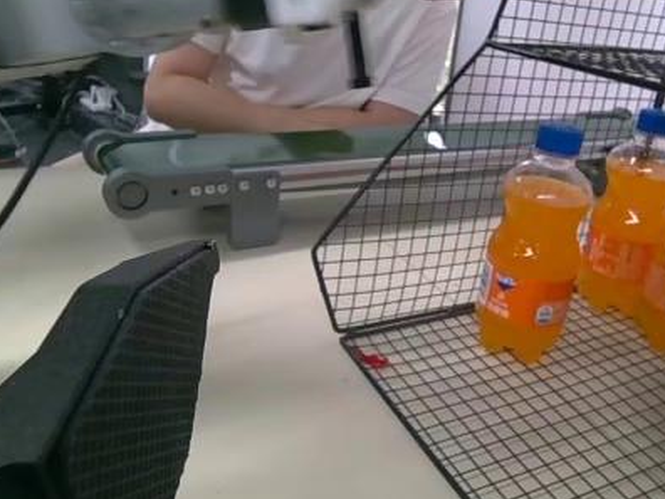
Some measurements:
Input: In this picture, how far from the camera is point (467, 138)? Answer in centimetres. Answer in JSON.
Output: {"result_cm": 69}
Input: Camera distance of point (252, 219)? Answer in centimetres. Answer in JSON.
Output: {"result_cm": 56}
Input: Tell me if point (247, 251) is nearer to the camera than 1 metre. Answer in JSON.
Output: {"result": true}
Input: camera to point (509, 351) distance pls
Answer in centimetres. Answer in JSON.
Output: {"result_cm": 45}
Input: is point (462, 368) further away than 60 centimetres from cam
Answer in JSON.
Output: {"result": false}
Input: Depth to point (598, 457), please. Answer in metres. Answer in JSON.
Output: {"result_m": 0.36}
